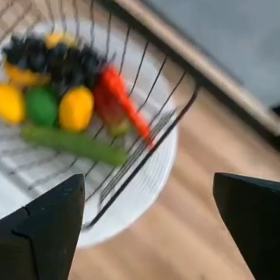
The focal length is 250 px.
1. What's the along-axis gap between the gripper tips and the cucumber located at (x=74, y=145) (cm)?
25.0
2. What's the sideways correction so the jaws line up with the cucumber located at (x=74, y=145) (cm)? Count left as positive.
+8.9
